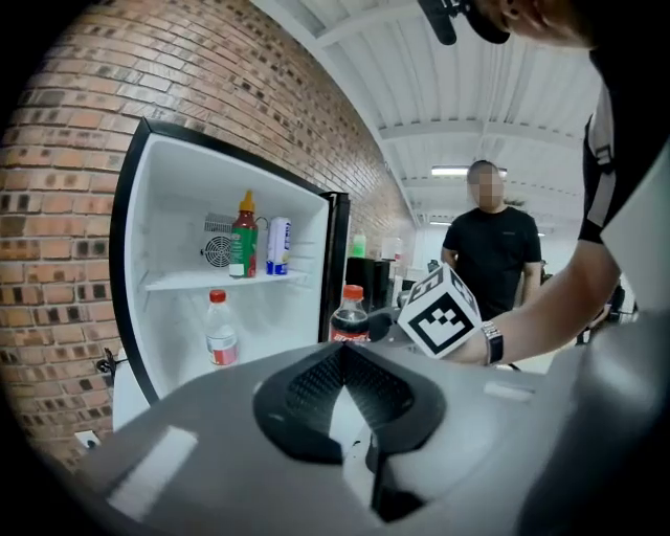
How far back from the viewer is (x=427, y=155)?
2218 mm

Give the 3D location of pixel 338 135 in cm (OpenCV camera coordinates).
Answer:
(-0.3, -99.1, 99.9)

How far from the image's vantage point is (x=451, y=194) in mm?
3295

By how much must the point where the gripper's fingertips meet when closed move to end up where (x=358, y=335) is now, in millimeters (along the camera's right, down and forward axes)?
(21, 51, 115)

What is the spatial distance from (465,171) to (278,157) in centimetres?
262.0

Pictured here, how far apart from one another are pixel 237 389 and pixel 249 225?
302mm

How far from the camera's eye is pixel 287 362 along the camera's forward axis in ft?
0.250

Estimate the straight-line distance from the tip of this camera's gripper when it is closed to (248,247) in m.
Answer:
0.269

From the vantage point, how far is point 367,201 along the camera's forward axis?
5.218 ft

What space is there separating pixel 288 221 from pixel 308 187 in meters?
0.090

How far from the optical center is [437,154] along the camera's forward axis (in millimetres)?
2124

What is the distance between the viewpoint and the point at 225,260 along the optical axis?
0.372 m

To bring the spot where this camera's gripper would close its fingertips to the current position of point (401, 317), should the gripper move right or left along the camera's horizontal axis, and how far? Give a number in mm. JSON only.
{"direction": "right", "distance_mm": 57}

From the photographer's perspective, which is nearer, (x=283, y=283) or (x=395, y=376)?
(x=395, y=376)

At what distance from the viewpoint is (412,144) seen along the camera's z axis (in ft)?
6.689

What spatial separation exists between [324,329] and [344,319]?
23.0 cm

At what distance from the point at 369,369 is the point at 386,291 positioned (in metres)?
0.796

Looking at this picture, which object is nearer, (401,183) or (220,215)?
(220,215)

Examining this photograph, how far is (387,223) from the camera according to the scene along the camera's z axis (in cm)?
231.2

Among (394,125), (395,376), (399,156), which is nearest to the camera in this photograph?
(395,376)

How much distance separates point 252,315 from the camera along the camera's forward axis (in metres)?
0.467

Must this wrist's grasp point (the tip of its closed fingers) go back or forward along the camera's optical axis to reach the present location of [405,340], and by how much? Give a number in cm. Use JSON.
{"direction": "forward", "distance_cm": 5.6}

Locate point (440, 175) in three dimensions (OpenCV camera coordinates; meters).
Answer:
(2.214, -1.988, 2.836)

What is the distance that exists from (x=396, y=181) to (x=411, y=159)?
550mm

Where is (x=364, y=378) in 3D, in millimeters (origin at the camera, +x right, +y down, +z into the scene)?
(16, 68, 83)

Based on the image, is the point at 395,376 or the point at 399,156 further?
the point at 399,156

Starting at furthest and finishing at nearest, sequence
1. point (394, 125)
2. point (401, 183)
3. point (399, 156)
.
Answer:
point (401, 183) → point (399, 156) → point (394, 125)
